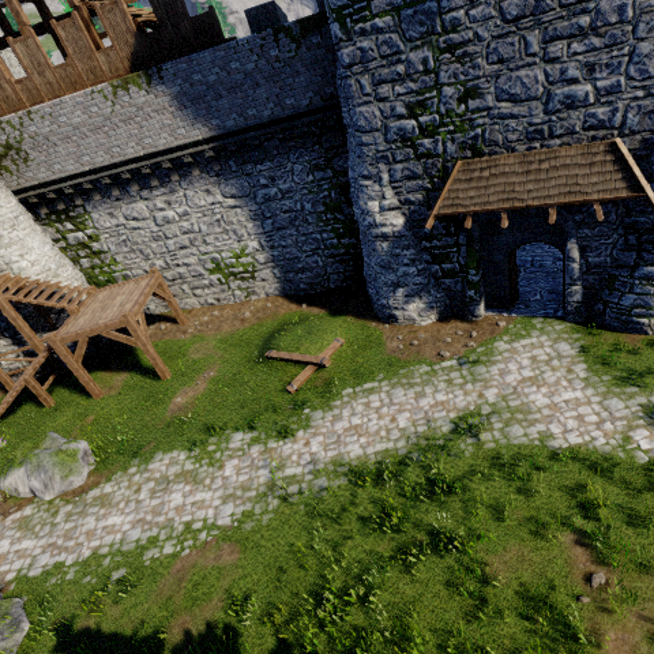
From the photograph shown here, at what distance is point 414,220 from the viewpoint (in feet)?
49.6

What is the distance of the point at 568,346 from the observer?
44.2 feet

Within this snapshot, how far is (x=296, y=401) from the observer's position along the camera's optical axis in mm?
15346

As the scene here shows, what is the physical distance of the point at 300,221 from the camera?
62.2 ft

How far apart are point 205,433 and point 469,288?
1062cm

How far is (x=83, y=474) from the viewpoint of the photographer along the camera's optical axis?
15.1 meters

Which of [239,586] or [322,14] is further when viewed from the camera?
[322,14]

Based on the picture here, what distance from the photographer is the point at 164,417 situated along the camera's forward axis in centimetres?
1672

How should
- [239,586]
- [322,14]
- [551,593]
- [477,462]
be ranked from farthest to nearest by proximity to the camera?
[322,14], [477,462], [239,586], [551,593]

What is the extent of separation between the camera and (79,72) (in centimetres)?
1740

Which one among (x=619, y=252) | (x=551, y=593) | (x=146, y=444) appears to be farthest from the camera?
(x=146, y=444)

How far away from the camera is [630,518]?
28.8ft

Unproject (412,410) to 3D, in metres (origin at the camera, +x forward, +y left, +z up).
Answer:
(13.28, -2.68, -2.61)

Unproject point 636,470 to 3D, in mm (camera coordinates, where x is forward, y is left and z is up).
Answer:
(9557, -7248, -3358)

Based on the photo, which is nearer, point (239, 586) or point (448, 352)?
point (239, 586)

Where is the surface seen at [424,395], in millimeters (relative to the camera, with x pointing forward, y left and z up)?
(13649, -3146, -2204)

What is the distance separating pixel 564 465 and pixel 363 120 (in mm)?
11565

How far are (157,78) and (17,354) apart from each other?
14.0 m

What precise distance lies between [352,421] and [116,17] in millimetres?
16146

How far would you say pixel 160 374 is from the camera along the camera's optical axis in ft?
59.9

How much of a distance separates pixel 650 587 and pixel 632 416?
14.5ft

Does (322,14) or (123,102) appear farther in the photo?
(123,102)

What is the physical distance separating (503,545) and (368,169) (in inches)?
464
